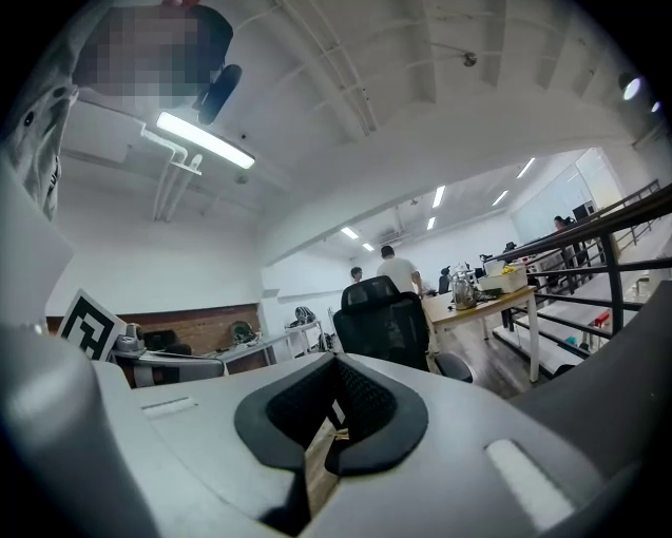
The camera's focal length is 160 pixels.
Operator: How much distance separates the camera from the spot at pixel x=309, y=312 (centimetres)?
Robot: 352.6
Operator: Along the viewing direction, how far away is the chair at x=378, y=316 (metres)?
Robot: 0.858
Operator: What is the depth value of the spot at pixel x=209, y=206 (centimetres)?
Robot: 221.6
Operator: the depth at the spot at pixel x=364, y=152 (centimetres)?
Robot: 219.9
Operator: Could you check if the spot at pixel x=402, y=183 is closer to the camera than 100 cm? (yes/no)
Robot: no
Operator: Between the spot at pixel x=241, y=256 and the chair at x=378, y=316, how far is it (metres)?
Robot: 2.894
